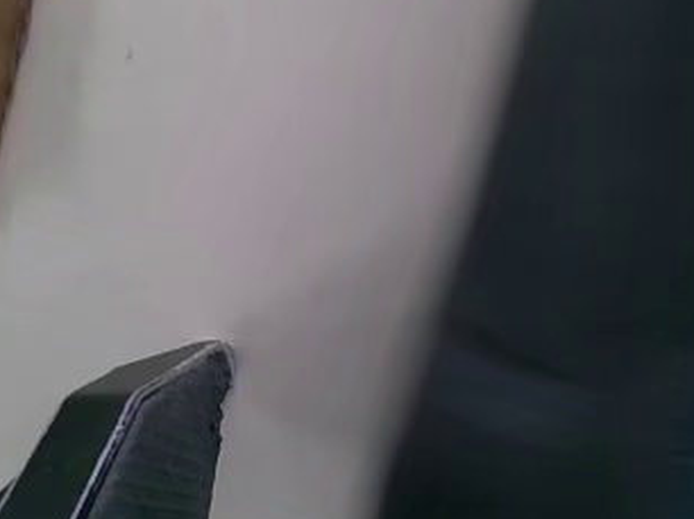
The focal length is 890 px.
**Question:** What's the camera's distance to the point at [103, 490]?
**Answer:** 0.070 m

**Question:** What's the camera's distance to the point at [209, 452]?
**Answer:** 0.096 m

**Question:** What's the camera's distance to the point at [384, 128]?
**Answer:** 0.093 m

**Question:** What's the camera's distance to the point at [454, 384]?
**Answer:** 0.087 m

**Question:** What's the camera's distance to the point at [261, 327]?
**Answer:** 0.100 m

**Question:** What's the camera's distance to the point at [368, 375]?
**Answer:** 0.099 m

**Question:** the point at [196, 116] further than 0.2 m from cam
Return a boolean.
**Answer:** False

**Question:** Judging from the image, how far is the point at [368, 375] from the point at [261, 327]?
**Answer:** 0.013 m

